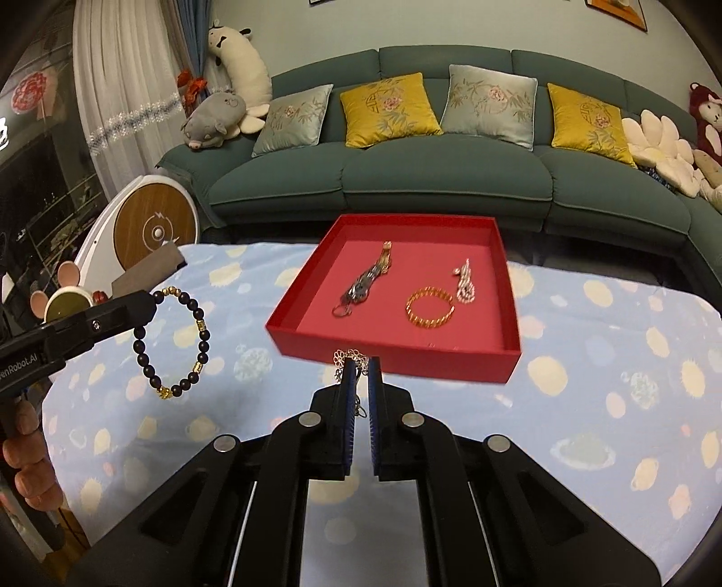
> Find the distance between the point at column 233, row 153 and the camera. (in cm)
Depth: 121.7 cm.
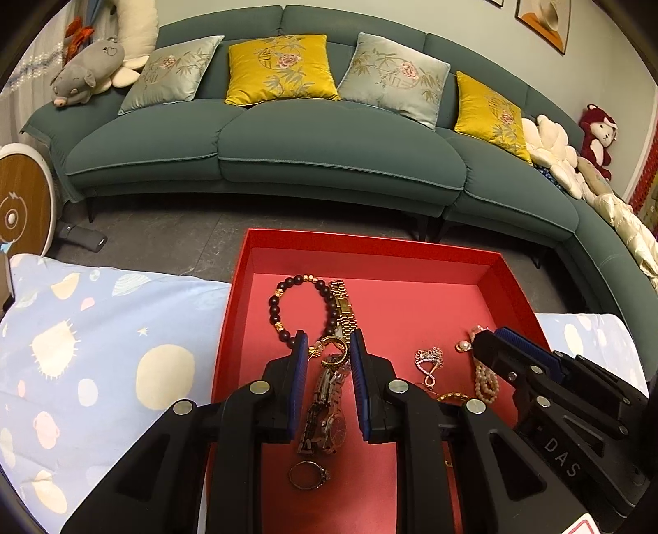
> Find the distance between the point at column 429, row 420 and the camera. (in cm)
Depth: 6.1 cm.
